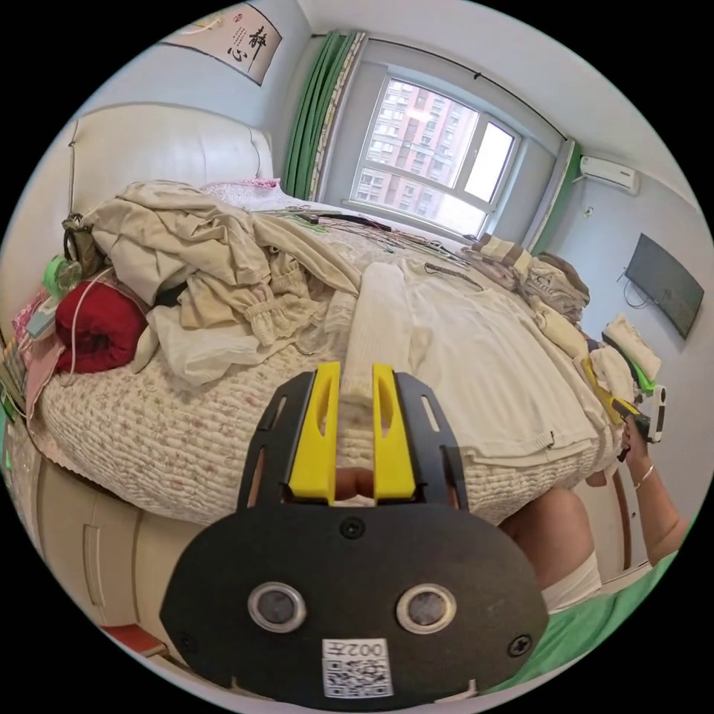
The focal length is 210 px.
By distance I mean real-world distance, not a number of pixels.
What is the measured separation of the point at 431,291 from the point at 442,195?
2.734m

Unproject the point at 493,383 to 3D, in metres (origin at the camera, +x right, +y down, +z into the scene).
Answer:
(0.271, 0.038, 0.382)

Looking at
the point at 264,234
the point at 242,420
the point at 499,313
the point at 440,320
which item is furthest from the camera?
the point at 499,313

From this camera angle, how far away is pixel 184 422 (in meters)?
0.185

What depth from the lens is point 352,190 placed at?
2089 mm

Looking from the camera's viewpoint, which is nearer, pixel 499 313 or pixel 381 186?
pixel 499 313

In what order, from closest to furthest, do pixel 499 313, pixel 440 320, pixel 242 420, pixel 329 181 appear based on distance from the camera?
pixel 242 420 → pixel 440 320 → pixel 499 313 → pixel 329 181

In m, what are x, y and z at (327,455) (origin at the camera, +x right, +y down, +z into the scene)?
(-0.012, 0.033, 0.071)

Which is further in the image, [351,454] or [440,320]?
[440,320]

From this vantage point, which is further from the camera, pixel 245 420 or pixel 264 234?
pixel 264 234

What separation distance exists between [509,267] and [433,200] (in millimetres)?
2093

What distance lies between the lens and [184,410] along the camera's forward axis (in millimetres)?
191

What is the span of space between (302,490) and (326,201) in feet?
9.580

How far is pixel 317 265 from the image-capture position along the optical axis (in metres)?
0.340

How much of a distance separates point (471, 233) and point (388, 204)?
4.396 ft

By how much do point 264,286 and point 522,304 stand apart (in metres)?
1.280

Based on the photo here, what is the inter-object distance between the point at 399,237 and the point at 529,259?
0.860 metres

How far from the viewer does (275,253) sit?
1.064ft

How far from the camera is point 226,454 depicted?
0.611 feet

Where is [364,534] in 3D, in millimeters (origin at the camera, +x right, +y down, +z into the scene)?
(1, 44, 44)

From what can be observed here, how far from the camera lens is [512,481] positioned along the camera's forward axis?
0.263 m

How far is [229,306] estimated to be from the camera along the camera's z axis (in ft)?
0.848

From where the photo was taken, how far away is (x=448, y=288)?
703mm
